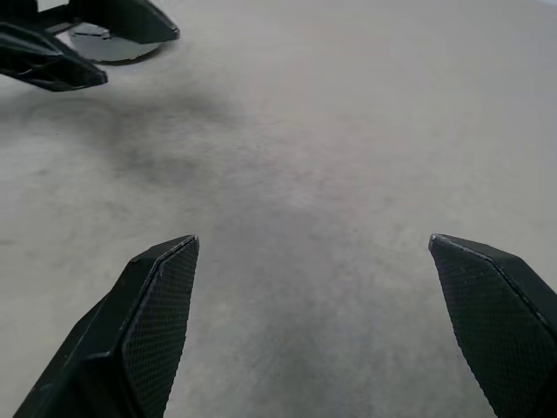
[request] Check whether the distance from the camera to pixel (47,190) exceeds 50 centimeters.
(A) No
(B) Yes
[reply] (A) No
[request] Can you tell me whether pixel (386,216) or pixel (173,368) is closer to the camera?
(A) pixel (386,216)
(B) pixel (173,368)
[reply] (B) pixel (173,368)
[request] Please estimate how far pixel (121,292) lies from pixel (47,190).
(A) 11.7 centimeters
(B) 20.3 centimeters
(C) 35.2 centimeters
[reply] (B) 20.3 centimeters
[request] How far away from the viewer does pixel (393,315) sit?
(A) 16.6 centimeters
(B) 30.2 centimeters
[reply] (A) 16.6 centimeters
